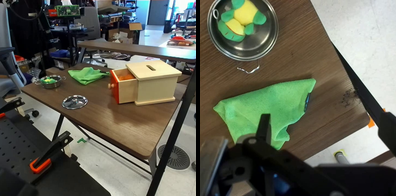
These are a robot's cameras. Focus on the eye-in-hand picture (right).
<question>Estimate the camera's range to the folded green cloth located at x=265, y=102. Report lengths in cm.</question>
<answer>I'd estimate 36 cm.</answer>
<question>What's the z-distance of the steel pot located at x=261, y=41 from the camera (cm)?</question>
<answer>About 33 cm from the camera.</answer>
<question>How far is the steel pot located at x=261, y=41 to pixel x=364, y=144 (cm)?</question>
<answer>About 141 cm apart.</answer>
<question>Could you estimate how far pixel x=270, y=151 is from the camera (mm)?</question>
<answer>98 mm or so.</answer>
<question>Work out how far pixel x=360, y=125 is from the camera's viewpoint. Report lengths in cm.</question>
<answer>Close to 46 cm.</answer>
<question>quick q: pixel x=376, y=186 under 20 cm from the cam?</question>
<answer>yep</answer>
